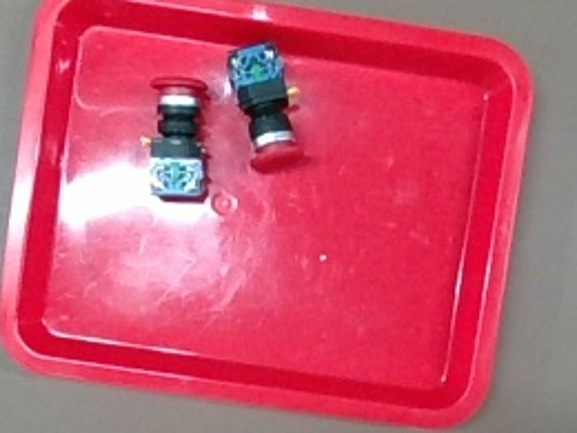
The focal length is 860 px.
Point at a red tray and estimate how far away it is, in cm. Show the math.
Pixel: (331, 283)
Edges: (18, 168), (508, 239)
Span in the image = sqrt((508 - 18)^2 + (239 - 168)^2) = 495 px
Physical span: about 32.9 cm
Depth = focal length * physical span / span in the image = 860 * 32.9 / 495 = 57.2 cm
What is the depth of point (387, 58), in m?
0.59
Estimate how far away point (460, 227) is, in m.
0.60
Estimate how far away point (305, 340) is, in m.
0.60
